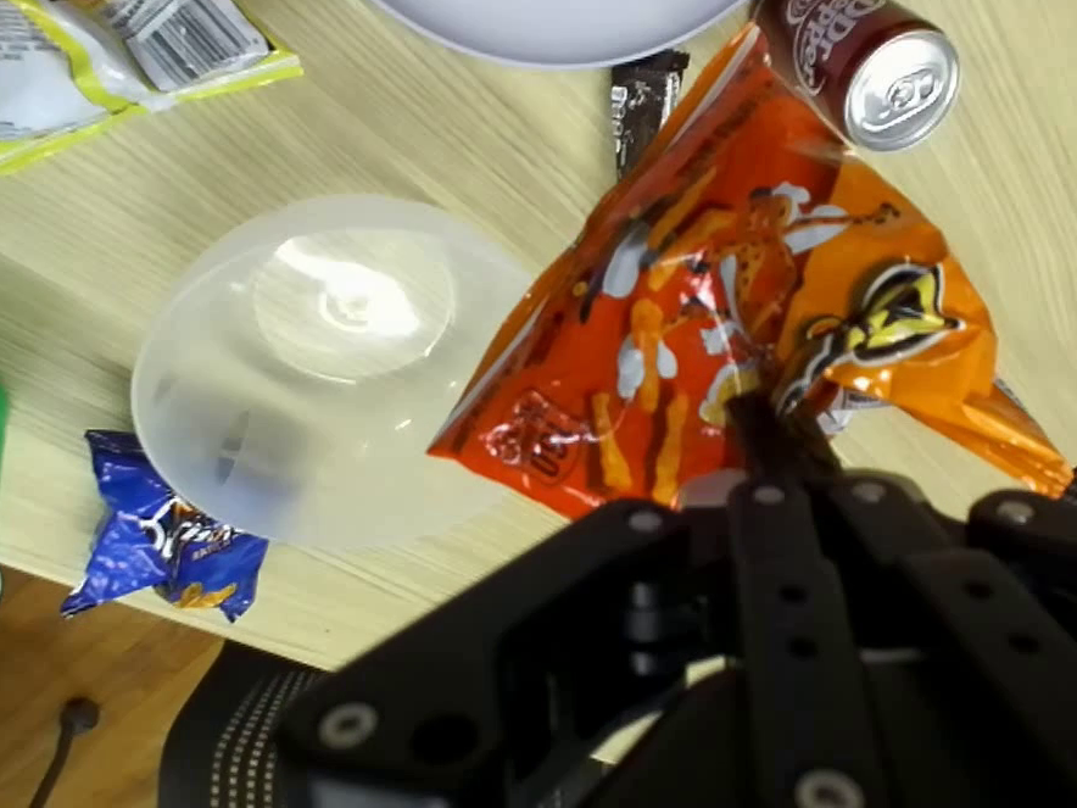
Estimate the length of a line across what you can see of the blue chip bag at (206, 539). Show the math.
Physical size ≈ 9.1 cm
Edges: (102, 525), (266, 548)
Apparent size = √((266 − 102)² + (548 − 525)²) = 166 px
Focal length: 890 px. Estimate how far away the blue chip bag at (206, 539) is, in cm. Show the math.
Distance from the camera = focal length × physical size / apparent size = 890 × 9.1 / 166 = 48.8 cm
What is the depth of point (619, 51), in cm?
42.4
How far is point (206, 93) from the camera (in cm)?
35.6
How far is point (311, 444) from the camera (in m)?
0.511
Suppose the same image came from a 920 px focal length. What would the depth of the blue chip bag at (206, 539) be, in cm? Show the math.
Distance from the camera = focal length × physical size / apparent size = 920 × 9.1 / 166 = 50.4 cm
